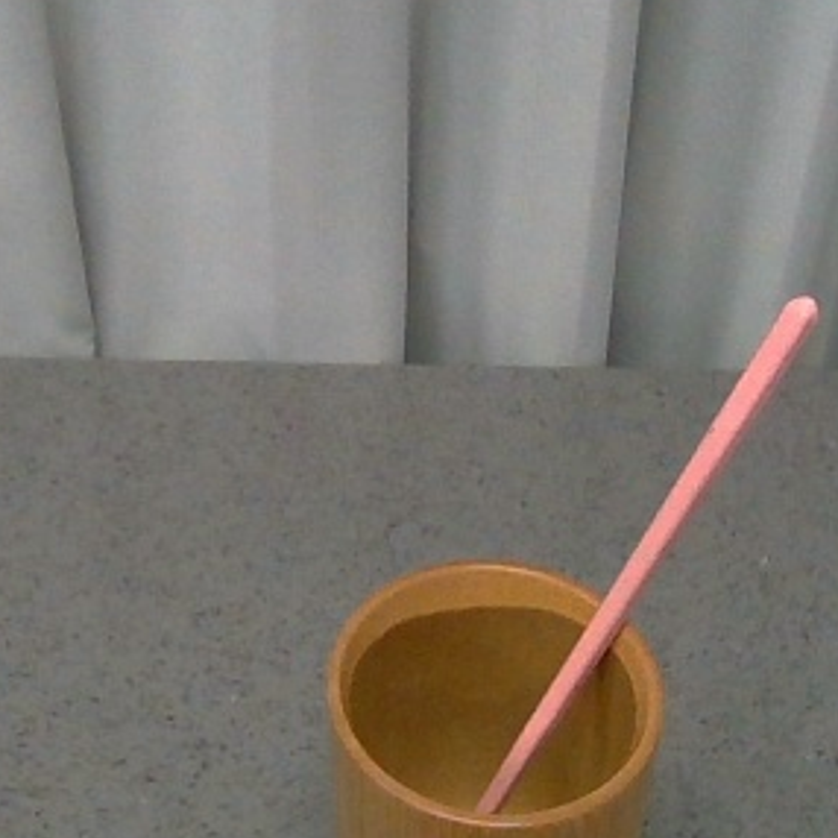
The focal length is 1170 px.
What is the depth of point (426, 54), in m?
0.591
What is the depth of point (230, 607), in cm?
48.1
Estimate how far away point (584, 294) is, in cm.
61.7
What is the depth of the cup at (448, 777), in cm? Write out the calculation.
Real size ≈ 7.3 cm
Endpoints: (335, 777), (649, 777)
Size in the image = 649 - 335 = 314 px
Depth = focal length · real size / size in the image = 1170 · 7.3 / 314 = 27.2 cm
